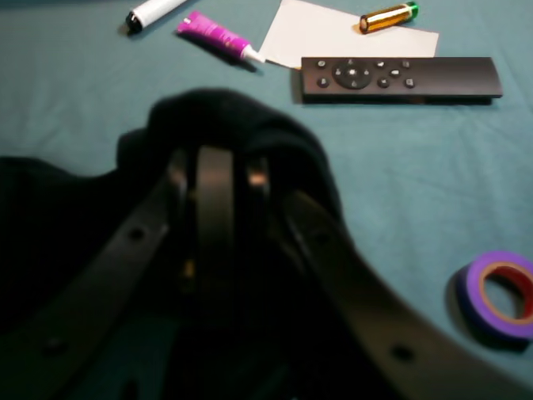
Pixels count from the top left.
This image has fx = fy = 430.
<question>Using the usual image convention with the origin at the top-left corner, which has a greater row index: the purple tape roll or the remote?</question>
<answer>the purple tape roll</answer>
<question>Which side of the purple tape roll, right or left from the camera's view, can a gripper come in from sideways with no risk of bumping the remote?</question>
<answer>right</answer>
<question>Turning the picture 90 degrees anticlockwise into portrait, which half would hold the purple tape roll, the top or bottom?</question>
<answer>top</answer>
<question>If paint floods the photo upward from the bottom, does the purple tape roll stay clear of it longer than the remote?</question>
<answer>no</answer>
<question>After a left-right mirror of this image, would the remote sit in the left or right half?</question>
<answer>left</answer>
